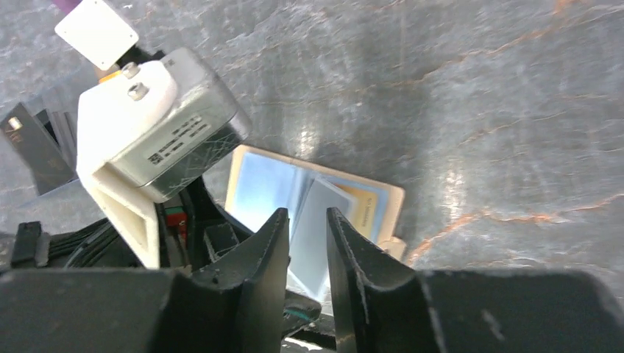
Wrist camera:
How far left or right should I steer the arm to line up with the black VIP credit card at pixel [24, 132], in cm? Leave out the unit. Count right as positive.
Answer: -28.9
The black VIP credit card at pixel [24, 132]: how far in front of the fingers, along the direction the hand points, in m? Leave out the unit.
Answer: 0.157
